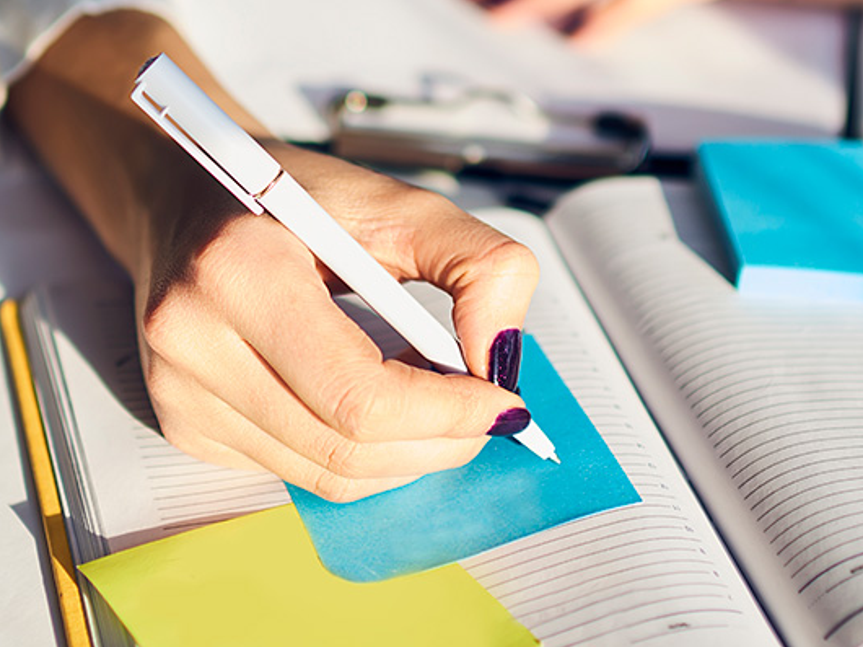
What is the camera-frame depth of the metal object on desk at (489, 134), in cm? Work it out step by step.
Edges: (327, 119), (650, 144)
Actual size across the line of sight ~ 16.0 cm
Size in the image = sqrt((650 - 327)**2 + (144 - 119)**2) = 324 px
Focal length ~ 1330 px
Depth = focal length * actual size / size in the image = 1330 * 16.0 / 324 = 65.7 cm
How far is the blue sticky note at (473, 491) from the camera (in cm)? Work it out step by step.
Edges: (330, 572), (587, 414)
Actual size across the line of sight ~ 10.0 cm
Size in the image = sqrt((587 - 330)**2 + (572 - 414)**2) = 302 px
Depth = focal length * actual size / size in the image = 1330 * 10.0 / 302 = 44.0 cm
